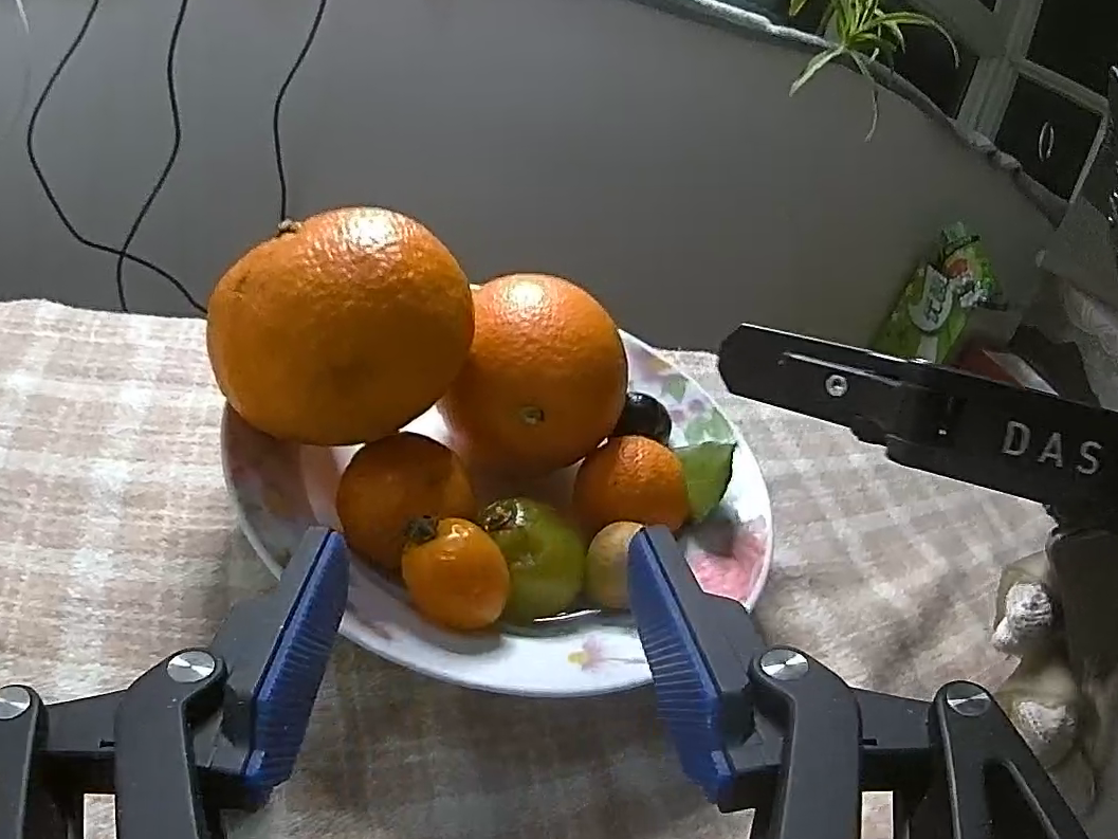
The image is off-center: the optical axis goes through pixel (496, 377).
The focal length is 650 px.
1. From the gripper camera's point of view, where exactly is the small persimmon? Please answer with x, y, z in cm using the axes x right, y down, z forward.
(-0.8, 4.7, 14.9)
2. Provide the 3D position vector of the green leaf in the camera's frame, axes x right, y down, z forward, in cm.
(6.8, 3.1, 19.5)
